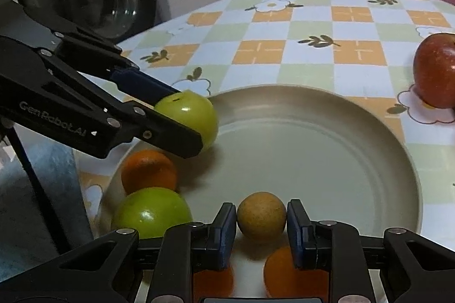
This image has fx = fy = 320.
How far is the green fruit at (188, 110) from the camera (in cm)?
21.3
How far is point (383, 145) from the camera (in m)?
0.194
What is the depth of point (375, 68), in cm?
29.2
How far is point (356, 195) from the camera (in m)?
0.184
